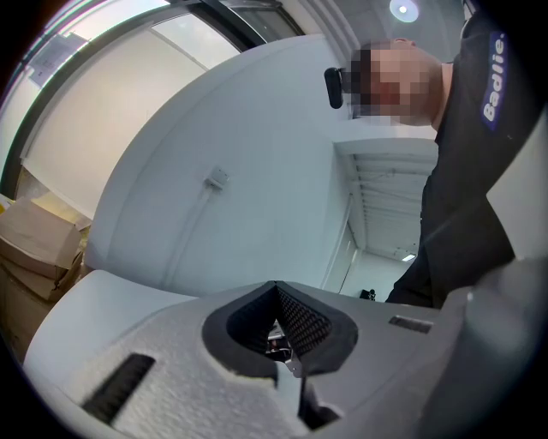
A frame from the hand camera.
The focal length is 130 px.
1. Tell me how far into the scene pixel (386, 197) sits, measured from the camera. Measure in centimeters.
182.4 cm
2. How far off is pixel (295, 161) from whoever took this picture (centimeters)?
89.9 cm
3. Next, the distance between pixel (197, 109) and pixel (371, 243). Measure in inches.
203.1 in
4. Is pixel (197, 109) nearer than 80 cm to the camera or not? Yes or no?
yes
